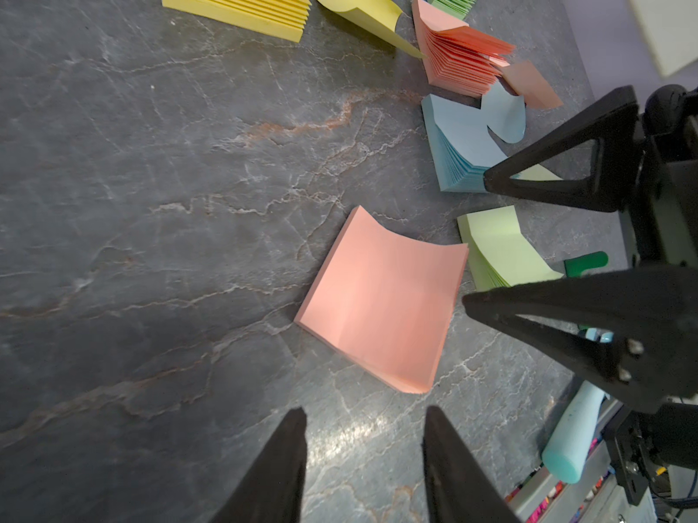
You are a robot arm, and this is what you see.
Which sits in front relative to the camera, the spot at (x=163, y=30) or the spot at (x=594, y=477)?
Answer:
the spot at (x=163, y=30)
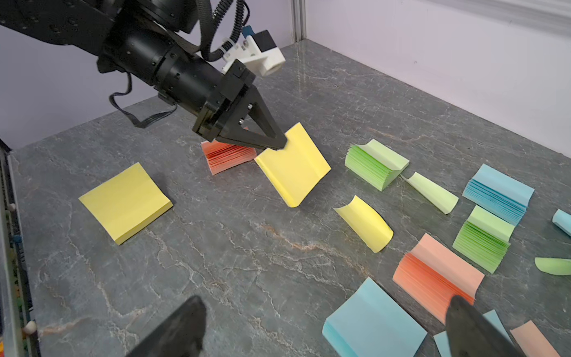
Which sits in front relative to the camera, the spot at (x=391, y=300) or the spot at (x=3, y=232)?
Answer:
the spot at (x=391, y=300)
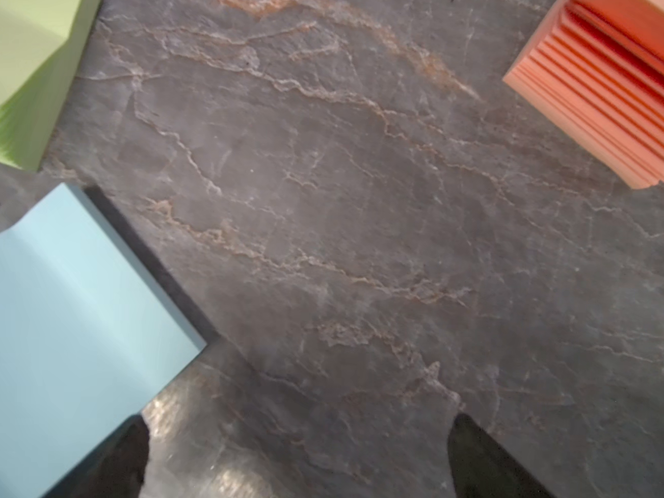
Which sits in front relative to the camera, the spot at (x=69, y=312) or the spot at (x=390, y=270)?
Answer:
the spot at (x=69, y=312)
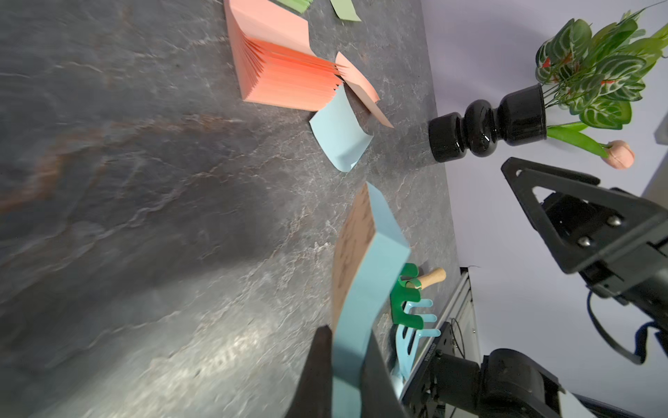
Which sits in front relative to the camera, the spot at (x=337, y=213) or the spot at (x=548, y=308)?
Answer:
the spot at (x=337, y=213)
